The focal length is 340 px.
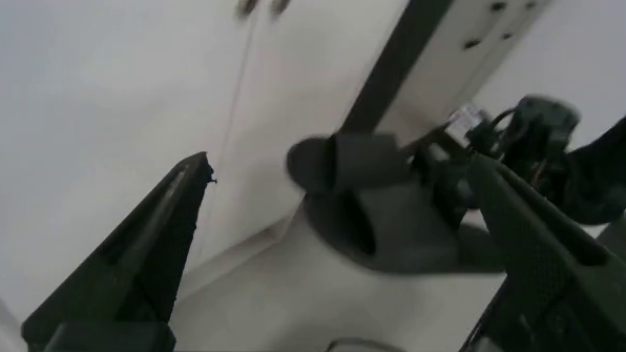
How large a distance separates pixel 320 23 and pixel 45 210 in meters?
0.200

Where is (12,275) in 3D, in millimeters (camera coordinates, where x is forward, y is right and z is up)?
(185, -165, -55)

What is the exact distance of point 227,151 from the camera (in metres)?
0.247

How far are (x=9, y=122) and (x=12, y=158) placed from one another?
1.8cm

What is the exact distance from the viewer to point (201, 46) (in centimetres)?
18.1

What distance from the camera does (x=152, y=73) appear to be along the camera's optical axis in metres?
0.171

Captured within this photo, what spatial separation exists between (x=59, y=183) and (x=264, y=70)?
132 millimetres

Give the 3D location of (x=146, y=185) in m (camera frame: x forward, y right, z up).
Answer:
(0.214, -0.104, -0.006)

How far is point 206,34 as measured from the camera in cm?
17.9

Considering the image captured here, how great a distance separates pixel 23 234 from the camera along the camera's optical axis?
17.5 cm

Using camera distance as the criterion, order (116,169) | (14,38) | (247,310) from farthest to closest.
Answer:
1. (247,310)
2. (116,169)
3. (14,38)

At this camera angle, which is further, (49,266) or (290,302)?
(290,302)

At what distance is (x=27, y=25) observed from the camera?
12.5 centimetres

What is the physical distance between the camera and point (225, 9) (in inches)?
7.00

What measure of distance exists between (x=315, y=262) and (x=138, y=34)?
1.905 ft

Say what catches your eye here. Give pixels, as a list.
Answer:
- black slippers (367, 193)

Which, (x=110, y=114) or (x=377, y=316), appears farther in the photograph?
(x=377, y=316)

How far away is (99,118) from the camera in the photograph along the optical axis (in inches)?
6.52
